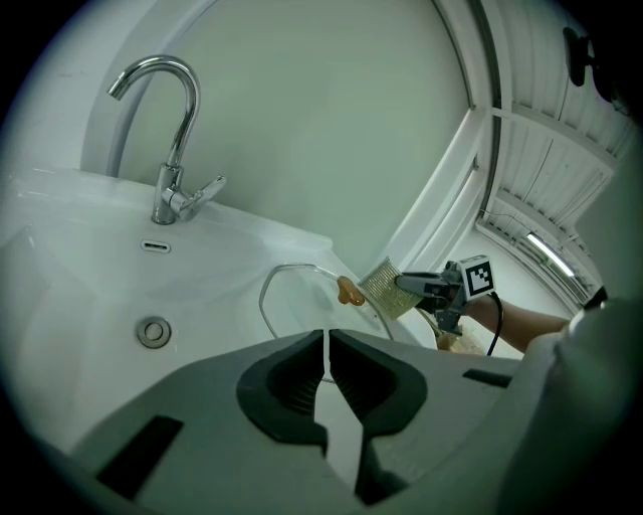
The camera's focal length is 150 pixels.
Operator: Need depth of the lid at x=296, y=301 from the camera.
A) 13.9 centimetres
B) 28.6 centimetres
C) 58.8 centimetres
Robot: B
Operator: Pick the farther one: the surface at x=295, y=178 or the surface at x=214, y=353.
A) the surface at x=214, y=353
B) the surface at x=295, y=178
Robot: B
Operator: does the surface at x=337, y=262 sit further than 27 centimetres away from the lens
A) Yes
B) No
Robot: A
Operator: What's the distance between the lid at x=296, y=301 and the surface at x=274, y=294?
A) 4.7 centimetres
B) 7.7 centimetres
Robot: A
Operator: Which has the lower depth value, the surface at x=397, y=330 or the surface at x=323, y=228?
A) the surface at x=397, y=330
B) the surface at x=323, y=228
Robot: A
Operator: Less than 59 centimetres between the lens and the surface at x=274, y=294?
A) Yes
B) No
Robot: A
